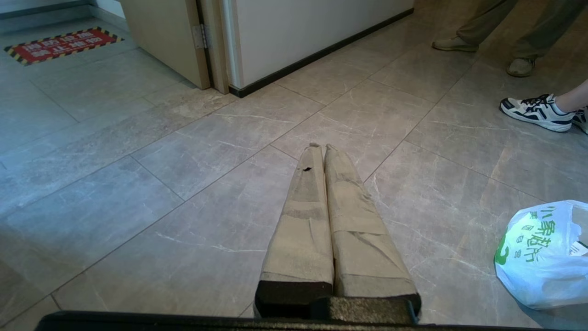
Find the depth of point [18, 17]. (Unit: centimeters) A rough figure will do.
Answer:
approx. 216 cm
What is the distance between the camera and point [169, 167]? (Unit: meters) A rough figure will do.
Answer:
approx. 1.12 m
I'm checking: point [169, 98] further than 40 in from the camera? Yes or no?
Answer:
yes
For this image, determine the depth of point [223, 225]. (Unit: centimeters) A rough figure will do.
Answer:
approx. 93 cm
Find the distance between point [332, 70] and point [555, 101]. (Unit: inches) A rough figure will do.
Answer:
approx. 43 in
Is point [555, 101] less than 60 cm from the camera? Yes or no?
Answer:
no
